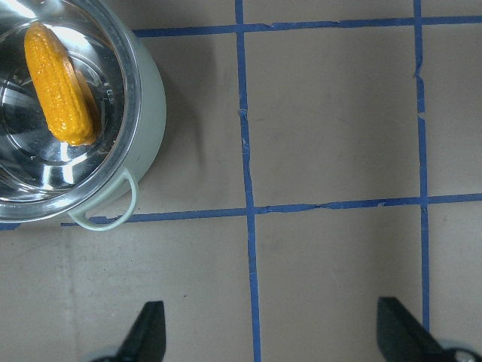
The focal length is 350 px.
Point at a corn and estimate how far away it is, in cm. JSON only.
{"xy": [60, 87], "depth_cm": 36.7}
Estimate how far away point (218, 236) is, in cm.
46.2
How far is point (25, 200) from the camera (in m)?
0.335
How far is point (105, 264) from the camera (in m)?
0.459
